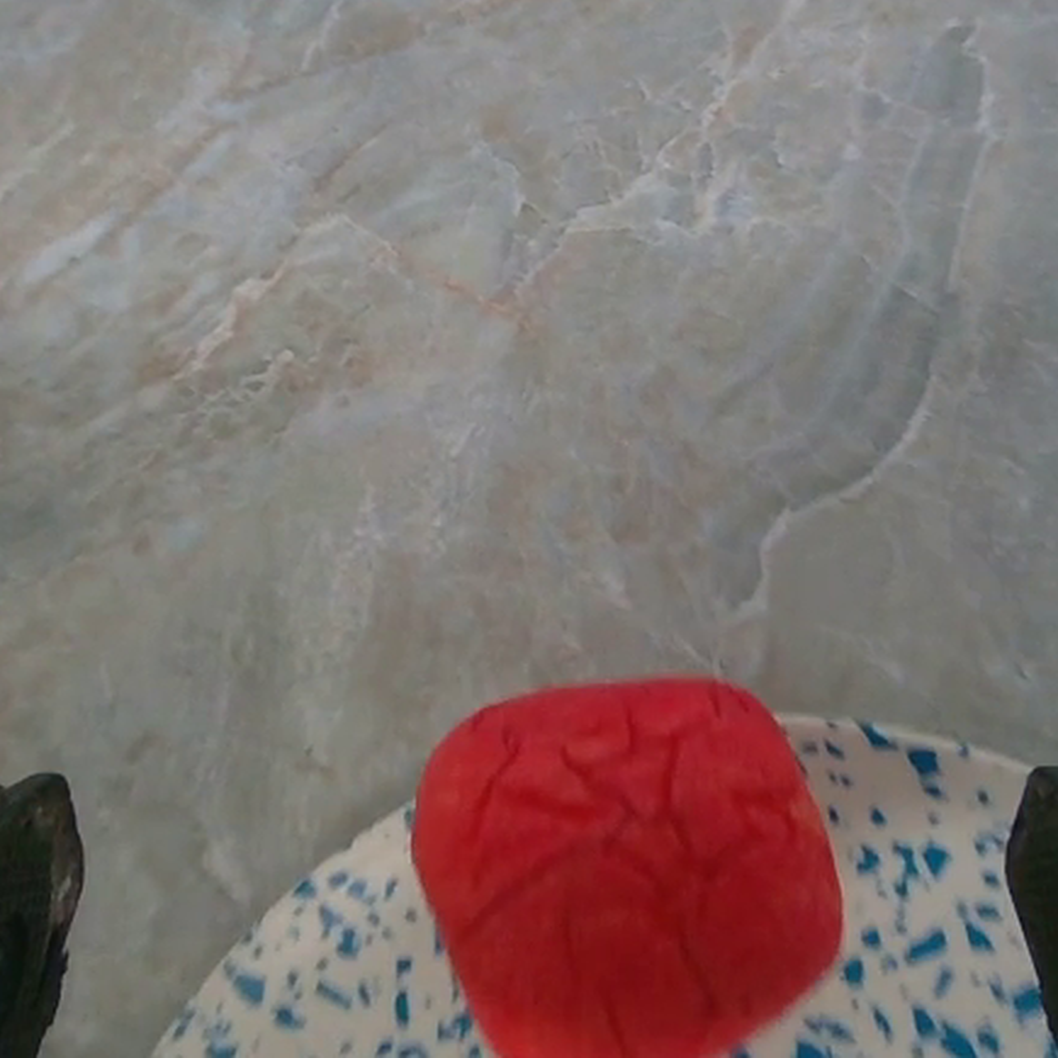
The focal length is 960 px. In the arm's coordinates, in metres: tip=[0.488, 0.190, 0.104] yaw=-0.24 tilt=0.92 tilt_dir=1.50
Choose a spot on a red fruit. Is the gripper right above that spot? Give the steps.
Red fruit: at (628, 867)
Going straight down, the gripper lands at: (602, 848)
Error right in the picture ≈ 0.003 m
Error up in the picture ≈ -0.002 m
Picture right, in the arm's axes = (cos(yaw), sin(yaw)) = (cos(-0.24), sin(-0.24)) = (0.971, -0.238)
Picture up, in the arm's axes = (-sin(yaw), cos(yaw)) = (0.238, 0.971)
Move = error right × picture right + error up × picture up = 0.003 × (0.971, -0.238) + (-0.002) × (0.238, 0.971) = (0.002, -0.003) m
New position = tip + move = (0.488, 0.190) + (0.002, -0.003) = (0.490, 0.187) m
Distance to move = √(0.002² + (-0.003)²) = 0.004 m
Lined up (within 0.02 m)? 0.004 < 0.02, so yes
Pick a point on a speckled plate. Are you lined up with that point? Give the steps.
Speckled plate: at (908, 961)
Going straight down, the gripper lands at: (602, 848)
Error right in the picture ≈ 0.042 m
Error up in the picture ≈ -0.015 m
Picture right, in the arm's axes = (cos(yaw), sin(yaw)) = (cos(-0.24), sin(-0.24)) = (0.971, -0.238)
Picture up, in the arm's axes = (-sin(yaw), cos(yaw)) = (0.238, 0.971)
Move = error right × picture right + error up × picture up = 0.042 × (0.971, -0.238) + (-0.015) × (0.238, 0.971) = (0.037, -0.025) m
New position = tip + move = (0.488, 0.190) + (0.037, -0.025) = (0.525, 0.165) m
Distance to move = √(0.037² + (-0.025)²) = 0.045 m
Lined up (within 0.02 m)? 0.045 ≥ 0.02, so no
